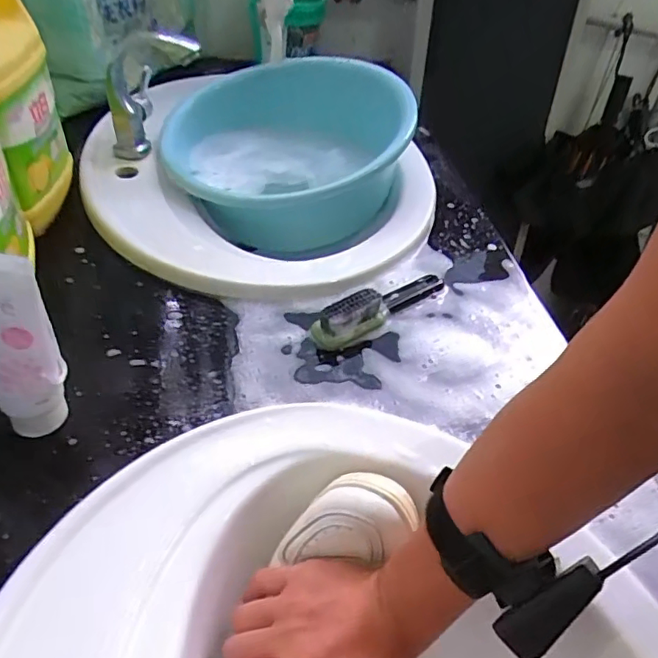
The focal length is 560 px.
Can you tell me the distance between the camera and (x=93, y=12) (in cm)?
77.3

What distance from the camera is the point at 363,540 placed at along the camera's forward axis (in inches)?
15.79

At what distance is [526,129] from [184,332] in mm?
943

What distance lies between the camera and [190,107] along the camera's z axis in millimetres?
757

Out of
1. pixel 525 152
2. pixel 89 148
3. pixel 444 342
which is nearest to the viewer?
pixel 444 342

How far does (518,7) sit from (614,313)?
38.38 inches

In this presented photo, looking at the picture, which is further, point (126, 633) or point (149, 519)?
point (149, 519)

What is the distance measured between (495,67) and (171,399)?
0.96m

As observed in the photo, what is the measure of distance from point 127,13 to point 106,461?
72.0 cm

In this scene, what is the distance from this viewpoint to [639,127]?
1.17m

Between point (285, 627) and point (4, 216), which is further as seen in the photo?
point (4, 216)

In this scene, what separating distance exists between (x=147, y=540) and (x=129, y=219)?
0.37 metres

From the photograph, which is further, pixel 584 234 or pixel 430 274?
pixel 584 234

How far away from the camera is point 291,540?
0.41 meters

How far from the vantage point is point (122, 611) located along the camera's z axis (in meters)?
0.35

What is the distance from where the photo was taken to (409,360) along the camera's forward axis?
533mm

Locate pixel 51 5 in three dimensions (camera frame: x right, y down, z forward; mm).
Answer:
(-355, -413, 711)

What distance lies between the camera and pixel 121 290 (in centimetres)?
55.8

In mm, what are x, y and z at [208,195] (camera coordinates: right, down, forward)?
(-139, -155, 645)

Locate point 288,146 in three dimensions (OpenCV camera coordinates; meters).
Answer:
(-0.061, -0.275, 0.835)

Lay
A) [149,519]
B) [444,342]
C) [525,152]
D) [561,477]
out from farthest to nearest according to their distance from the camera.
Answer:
[525,152] → [444,342] → [149,519] → [561,477]

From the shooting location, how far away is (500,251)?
0.67 meters

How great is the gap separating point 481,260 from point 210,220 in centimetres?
33.3
